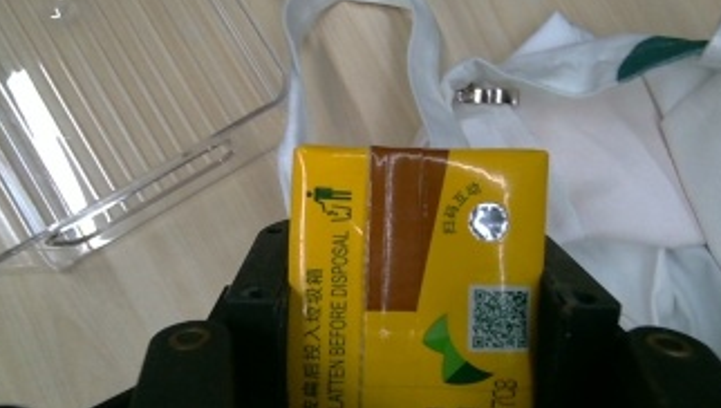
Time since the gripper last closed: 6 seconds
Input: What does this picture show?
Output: It shows a yellow carton between black gripper jaws, with a clear plastic tray and white fabric on a light wood-grain surface behind it.
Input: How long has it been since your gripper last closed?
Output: It has been 6 seconds since my gripper last closed.
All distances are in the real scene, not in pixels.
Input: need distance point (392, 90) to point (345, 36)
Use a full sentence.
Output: As the crow flies, point (392, 90) to point (345, 36) is 41 millimetres.
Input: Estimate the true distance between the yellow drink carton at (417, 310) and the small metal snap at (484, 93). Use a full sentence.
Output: From the yellow drink carton at (417, 310) to the small metal snap at (484, 93) it is 215 millimetres.
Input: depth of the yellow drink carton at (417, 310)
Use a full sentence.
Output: From where the picture was taken, the yellow drink carton at (417, 310) is about 74 millimetres away.
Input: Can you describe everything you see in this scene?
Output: A yellow carton with a brown stripe, green printed shapes and a QR code is between two black gripper jaws. Behind it, a clear ribbed plastic tray is on the left and a white fabric item with straps and a metal fastener is on the right. Everything is over a light wood-grain surface.
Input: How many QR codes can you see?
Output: There is one QR code.
